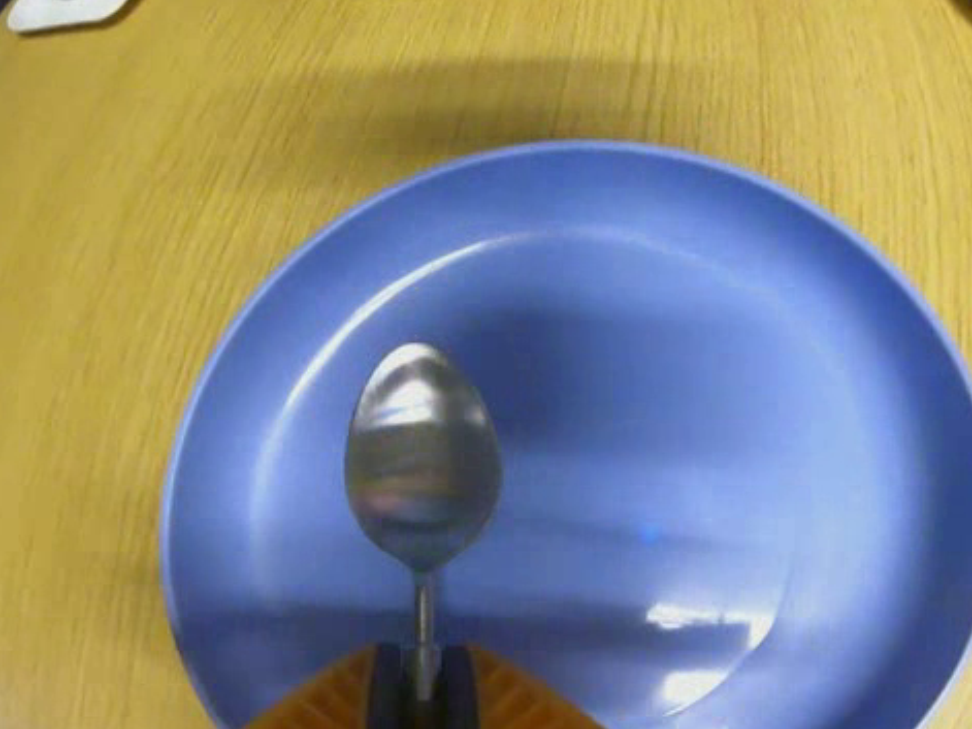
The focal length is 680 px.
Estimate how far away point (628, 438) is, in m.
0.170
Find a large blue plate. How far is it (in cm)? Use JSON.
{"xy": [849, 451], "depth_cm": 15.2}
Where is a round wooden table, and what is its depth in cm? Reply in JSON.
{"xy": [23, 350], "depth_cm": 24.6}
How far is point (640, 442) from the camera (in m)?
0.170
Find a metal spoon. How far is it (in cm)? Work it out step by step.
Pixel: (422, 457)
Endpoints: (370, 538), (498, 493)
Apparent size = √((498 − 370)² + (538 − 493)²) = 136 px
Actual size ≈ 3.3 cm
Depth = focal length × actual size ÷ apparent size = 680 × 3.3 ÷ 136 = 16.5 cm
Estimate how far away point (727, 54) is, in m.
0.198
